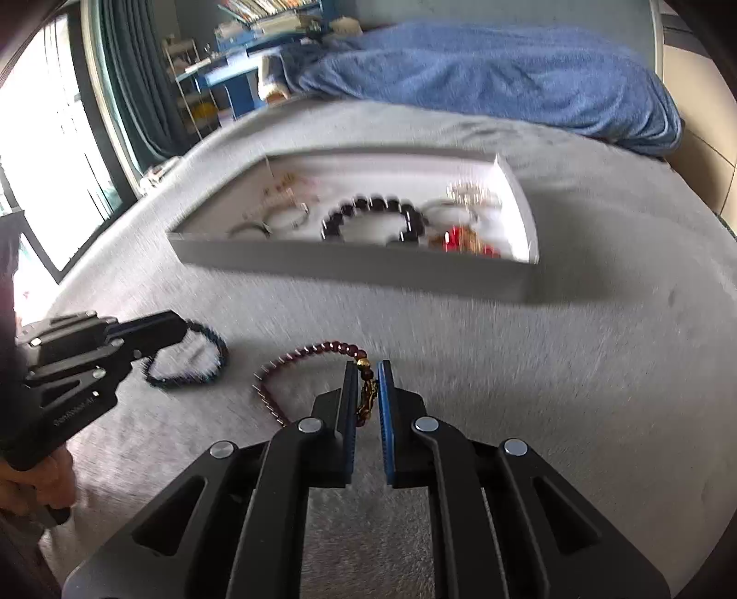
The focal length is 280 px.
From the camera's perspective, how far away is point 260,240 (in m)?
0.175

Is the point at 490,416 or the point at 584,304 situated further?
the point at 584,304

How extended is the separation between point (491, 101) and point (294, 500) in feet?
2.809

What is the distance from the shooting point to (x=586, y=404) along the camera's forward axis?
111 mm

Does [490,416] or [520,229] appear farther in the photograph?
[520,229]

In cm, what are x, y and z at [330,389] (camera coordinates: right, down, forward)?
(-1.8, 4.5, 14.1)

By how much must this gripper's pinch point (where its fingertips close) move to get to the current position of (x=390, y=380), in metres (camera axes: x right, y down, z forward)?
(0.008, -0.007, -0.026)

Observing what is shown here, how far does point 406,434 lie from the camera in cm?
7.7

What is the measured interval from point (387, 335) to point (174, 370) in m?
0.145

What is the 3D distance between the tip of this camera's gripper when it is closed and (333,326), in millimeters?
48

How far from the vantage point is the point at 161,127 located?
1.246m

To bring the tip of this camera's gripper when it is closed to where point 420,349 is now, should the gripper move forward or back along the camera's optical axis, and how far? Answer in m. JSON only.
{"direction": "forward", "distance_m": 0.021}

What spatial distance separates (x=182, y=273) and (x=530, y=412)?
289 millimetres

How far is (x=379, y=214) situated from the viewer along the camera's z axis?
0.241 metres

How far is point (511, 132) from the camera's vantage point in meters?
0.423

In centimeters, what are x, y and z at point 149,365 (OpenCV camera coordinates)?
(-15.8, 4.6, 15.9)

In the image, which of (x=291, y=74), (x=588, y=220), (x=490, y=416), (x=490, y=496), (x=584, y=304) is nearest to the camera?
(x=490, y=496)

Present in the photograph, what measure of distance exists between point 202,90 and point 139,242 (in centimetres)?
151.9

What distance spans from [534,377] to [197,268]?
27.2cm

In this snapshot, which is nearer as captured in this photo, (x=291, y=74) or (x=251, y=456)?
(x=251, y=456)

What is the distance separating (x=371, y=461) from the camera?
11.4 cm

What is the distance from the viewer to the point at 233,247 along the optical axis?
187mm

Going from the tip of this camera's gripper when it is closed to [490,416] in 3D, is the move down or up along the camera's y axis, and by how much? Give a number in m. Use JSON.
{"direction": "down", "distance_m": 0.019}

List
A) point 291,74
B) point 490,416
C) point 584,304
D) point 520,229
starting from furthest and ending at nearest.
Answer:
point 291,74, point 520,229, point 584,304, point 490,416

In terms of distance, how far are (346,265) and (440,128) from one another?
0.407 metres

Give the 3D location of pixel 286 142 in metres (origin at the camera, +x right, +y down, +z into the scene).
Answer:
(-0.147, -0.300, 0.458)

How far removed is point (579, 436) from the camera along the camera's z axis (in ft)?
0.331
